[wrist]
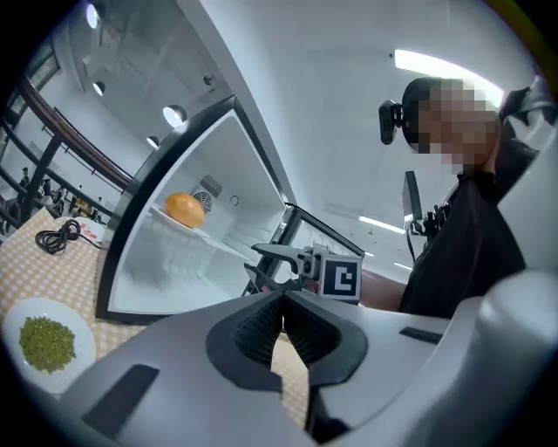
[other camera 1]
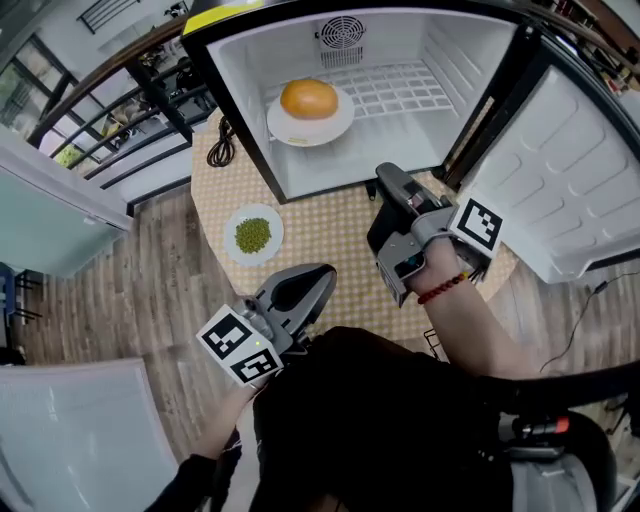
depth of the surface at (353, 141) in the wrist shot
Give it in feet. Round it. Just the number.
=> 7
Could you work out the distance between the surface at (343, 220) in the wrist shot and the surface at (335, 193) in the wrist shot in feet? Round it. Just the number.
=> 4
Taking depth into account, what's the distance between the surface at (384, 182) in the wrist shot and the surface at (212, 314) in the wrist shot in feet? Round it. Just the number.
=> 12
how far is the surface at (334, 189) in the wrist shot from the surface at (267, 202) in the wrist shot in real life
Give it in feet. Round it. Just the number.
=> 12
